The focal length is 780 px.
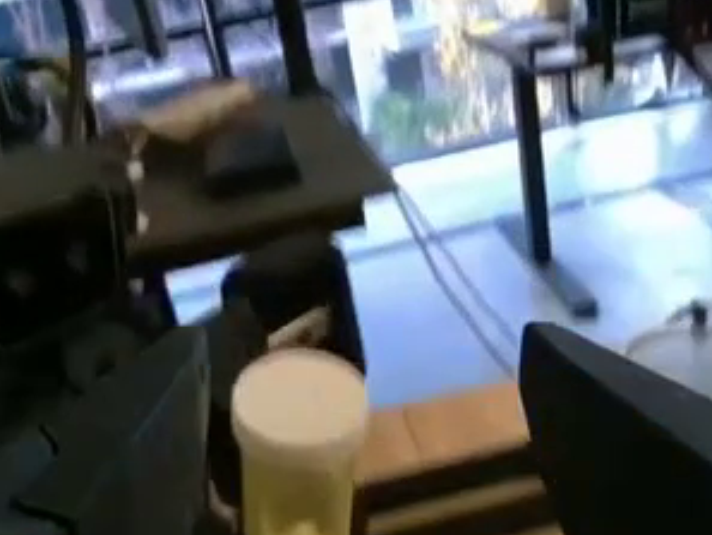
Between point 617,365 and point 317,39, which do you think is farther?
point 317,39

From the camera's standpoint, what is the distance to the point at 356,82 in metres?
3.604

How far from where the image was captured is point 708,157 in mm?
3255

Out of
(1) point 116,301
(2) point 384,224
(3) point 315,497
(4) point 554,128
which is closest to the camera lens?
(3) point 315,497

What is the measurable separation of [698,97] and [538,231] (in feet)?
5.309

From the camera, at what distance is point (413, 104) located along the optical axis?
3.684 metres

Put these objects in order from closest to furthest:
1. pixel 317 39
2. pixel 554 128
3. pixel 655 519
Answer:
pixel 655 519, pixel 317 39, pixel 554 128

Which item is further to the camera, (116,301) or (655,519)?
(116,301)

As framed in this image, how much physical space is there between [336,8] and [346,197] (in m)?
2.842

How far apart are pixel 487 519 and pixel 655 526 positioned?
54.4 centimetres

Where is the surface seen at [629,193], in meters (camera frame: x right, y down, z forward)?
(1.069, -0.297, 3.128)

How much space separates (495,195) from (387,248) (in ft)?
1.869

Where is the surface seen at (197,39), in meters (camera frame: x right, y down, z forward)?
(-0.696, -1.001, 3.327)

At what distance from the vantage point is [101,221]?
0.219m

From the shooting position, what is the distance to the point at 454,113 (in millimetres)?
3733

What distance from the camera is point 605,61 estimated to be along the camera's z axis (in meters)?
2.097

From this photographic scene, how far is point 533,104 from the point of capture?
242.2 cm

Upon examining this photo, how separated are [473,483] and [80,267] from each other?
0.471m

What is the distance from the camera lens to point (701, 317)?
2305 mm

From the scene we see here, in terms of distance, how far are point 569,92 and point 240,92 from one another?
8.919ft

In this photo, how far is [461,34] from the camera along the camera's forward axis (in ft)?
11.854

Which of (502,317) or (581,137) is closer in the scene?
(502,317)

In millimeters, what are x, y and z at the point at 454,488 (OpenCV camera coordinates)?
(75, 171, 623)
